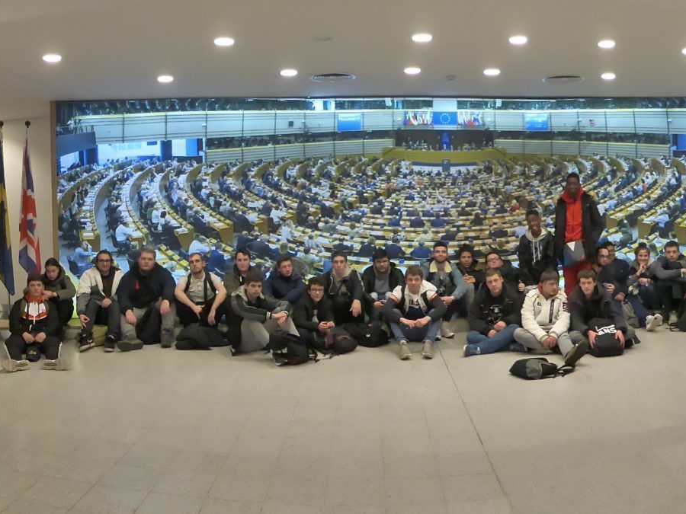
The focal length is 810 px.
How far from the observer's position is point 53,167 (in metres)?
10.1

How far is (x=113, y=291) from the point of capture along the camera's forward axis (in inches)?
339

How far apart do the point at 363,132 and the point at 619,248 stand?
3.79m

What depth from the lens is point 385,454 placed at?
16.6ft

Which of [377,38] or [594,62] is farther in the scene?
[594,62]

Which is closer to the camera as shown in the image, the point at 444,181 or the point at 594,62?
the point at 594,62

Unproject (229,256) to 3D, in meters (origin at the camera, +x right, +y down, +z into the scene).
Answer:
(-1.44, -0.01, 10.26)

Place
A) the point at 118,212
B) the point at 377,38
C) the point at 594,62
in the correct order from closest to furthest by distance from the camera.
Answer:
the point at 377,38 < the point at 594,62 < the point at 118,212

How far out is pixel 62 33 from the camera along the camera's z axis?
20.5 feet

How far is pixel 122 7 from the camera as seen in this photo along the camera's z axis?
18.1 ft

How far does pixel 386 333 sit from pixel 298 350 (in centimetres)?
116

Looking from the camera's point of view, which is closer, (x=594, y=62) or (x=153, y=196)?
(x=594, y=62)

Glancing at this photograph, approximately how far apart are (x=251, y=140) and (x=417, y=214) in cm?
235

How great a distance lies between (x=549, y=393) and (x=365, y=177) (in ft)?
16.6

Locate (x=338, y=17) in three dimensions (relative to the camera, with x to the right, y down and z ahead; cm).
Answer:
(-4, -177, 598)

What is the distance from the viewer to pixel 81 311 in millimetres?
8448

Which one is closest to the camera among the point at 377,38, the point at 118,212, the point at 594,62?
the point at 377,38

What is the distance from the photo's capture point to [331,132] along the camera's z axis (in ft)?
34.7

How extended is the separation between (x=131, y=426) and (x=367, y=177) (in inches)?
227

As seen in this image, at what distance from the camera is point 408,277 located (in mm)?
8083

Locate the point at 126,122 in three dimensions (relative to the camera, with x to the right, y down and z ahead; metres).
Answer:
(-2.70, -1.68, 10.14)

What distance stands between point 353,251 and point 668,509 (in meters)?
6.78

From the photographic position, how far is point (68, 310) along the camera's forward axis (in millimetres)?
8600
